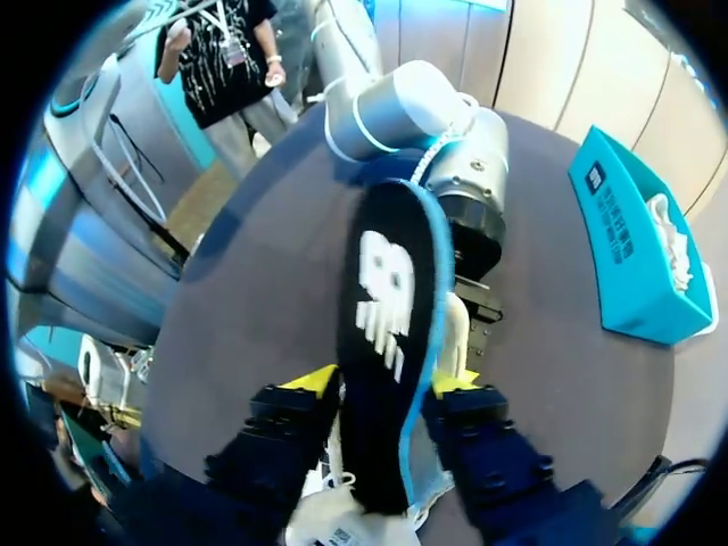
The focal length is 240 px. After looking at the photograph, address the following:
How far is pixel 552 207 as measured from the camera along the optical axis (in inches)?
12.77

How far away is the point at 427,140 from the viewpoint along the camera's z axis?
0.792 feet

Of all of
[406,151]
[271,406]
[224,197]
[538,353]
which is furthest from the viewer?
[224,197]

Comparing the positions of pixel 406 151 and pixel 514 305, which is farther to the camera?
pixel 406 151

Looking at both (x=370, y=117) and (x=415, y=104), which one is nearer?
(x=415, y=104)

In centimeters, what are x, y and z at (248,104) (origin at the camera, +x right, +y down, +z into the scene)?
(-52.5, -69.9, 65.2)

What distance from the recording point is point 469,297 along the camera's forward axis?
202 millimetres

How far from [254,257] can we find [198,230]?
1569mm

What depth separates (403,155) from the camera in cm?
37.9

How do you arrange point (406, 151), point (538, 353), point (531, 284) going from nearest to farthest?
point (538, 353), point (531, 284), point (406, 151)

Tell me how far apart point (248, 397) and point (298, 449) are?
220 millimetres

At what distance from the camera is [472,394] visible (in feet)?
0.265

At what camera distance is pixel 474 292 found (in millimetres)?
204

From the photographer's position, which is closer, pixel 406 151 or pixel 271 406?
pixel 271 406

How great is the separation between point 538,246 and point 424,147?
0.211 metres

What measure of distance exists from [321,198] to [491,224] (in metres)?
0.262

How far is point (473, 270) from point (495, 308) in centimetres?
4.2

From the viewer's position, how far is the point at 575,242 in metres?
0.293

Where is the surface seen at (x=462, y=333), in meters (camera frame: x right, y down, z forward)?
(0.053, 0.035, 0.145)

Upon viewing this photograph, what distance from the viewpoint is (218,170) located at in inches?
64.72

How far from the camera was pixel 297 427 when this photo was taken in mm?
69

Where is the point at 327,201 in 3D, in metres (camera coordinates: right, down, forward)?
(-0.079, -0.115, 0.334)

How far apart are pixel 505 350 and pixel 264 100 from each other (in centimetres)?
111.0
